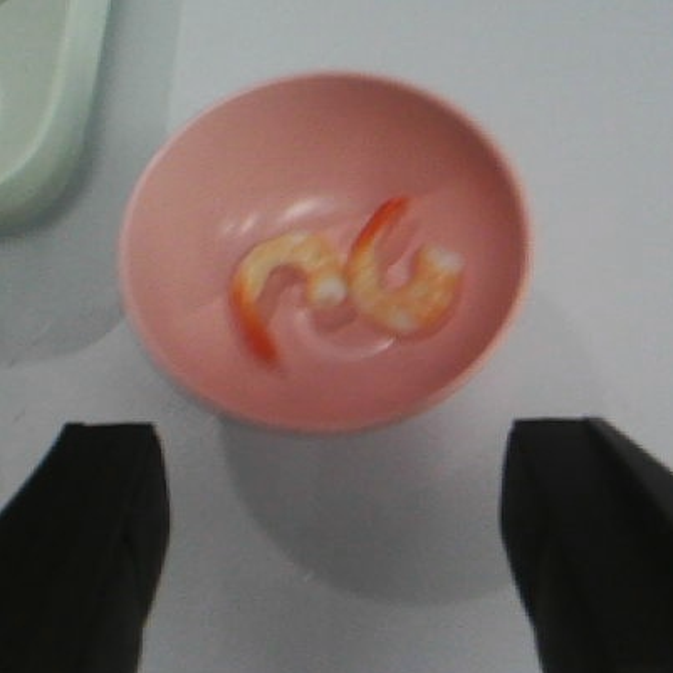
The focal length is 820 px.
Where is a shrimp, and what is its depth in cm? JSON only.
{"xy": [405, 311], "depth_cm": 29.9}
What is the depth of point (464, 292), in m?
0.29
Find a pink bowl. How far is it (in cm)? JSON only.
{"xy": [307, 151], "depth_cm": 31.4}
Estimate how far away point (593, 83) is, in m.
0.35
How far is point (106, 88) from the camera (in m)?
0.38
